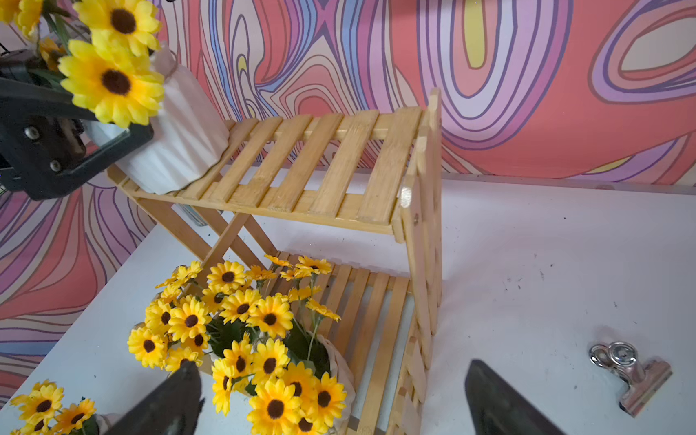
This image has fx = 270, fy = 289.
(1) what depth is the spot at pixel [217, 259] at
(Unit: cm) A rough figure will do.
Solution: Roughly 39 cm.
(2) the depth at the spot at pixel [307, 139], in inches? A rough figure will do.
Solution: Roughly 9 in.
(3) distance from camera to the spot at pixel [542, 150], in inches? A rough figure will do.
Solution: Roughly 19 in.
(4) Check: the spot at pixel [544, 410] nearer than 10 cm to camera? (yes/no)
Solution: No.
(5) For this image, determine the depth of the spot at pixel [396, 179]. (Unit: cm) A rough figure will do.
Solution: Roughly 17 cm.
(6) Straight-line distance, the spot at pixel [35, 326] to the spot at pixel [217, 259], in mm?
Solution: Roughly 535 mm.
